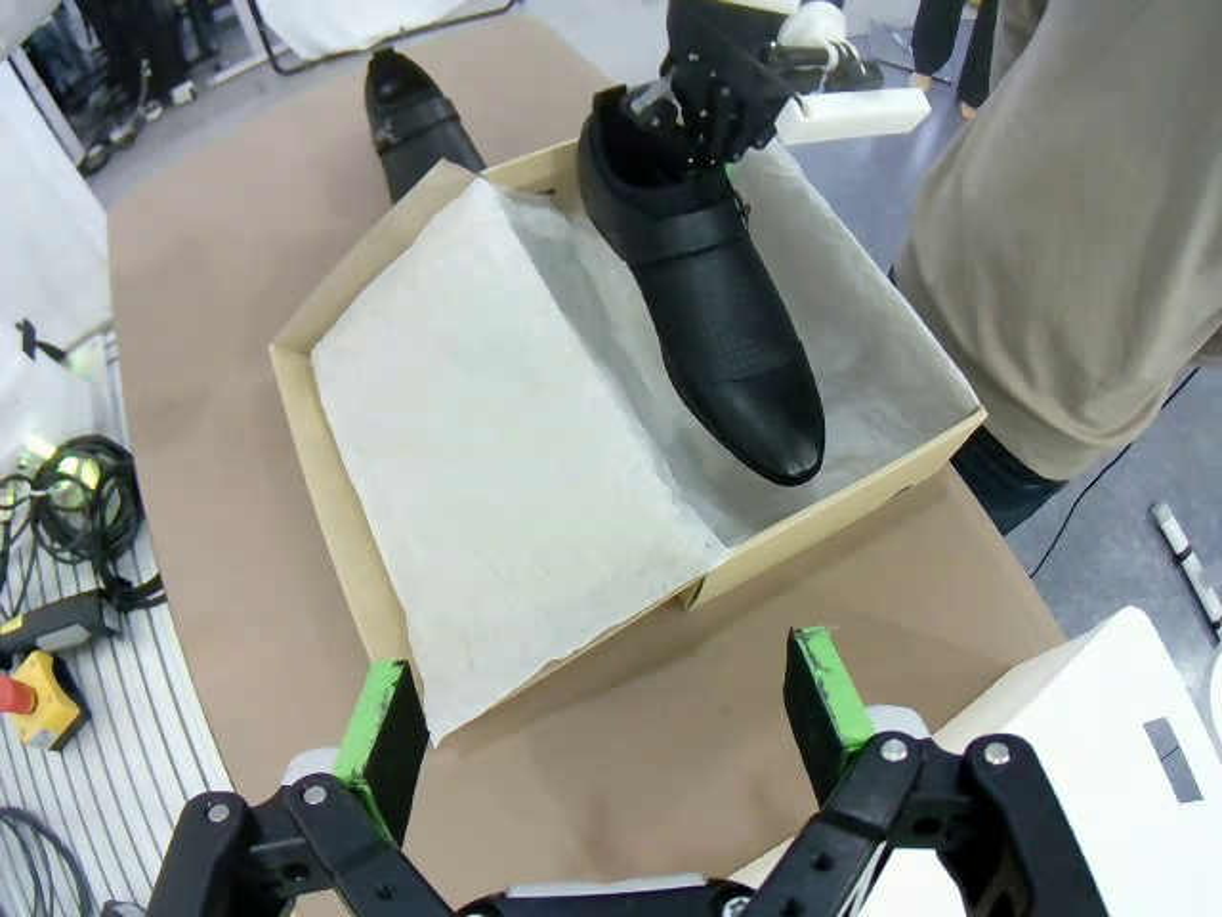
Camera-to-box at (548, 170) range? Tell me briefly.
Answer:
Around 489mm.
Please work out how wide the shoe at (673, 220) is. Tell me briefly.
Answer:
Somewhere near 73mm.
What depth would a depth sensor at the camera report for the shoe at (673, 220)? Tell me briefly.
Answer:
The depth is 367mm.
